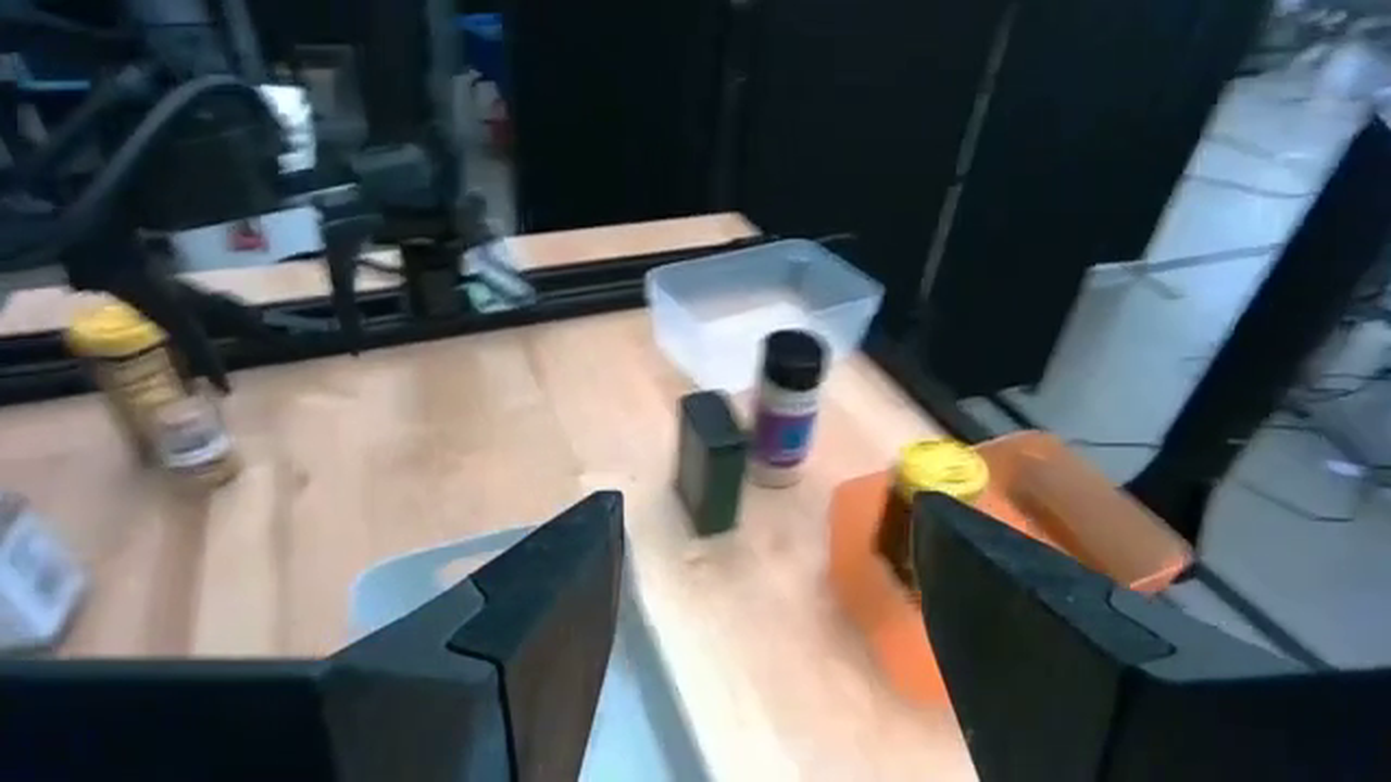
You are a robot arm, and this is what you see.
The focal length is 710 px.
How wide is the yellow-lidded jar at x=166, y=415, for grasping purposes? Use a full sentence.
Answer: Side to side, the width of the yellow-lidded jar at x=166, y=415 is about 4.7 centimeters.
Looking at this picture, how long is the yellow-lidded jar at x=166, y=415? Use a full sentence.
Answer: The maximum extent of the yellow-lidded jar at x=166, y=415 is roughly 12.9 centimeters.
